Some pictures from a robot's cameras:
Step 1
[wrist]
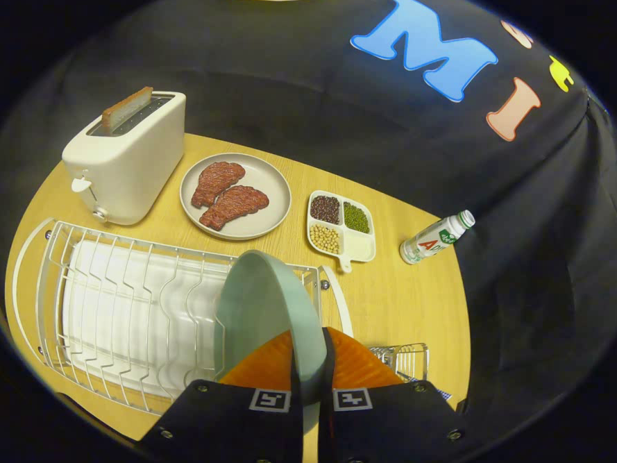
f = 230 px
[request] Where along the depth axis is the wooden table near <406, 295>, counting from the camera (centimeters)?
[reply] 43.8
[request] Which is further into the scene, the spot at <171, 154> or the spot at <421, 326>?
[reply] spot at <421, 326>
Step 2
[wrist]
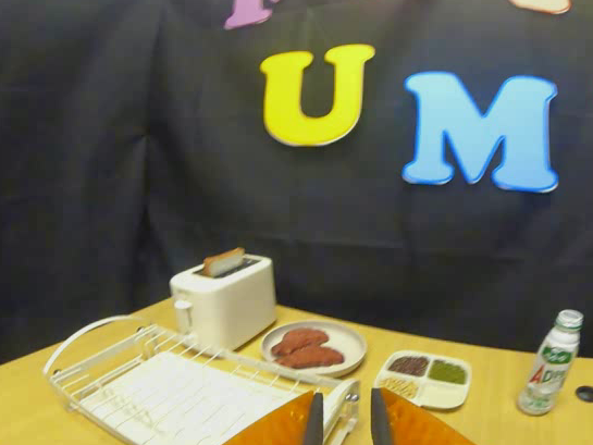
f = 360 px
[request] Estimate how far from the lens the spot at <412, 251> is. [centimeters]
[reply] 76.5
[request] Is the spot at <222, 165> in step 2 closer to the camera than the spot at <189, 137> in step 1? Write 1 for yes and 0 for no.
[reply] 0
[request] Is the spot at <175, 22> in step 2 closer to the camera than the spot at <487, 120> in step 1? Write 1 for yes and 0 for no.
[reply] 0
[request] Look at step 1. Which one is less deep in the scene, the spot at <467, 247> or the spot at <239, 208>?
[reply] spot at <239, 208>
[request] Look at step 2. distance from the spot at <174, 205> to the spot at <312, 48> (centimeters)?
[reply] 65.3
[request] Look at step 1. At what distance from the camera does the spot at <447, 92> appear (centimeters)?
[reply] 37.6
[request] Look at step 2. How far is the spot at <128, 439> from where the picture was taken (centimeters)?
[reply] 33.4
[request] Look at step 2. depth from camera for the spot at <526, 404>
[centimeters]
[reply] 37.6
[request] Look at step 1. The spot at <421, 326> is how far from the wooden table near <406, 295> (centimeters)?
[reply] 8.8
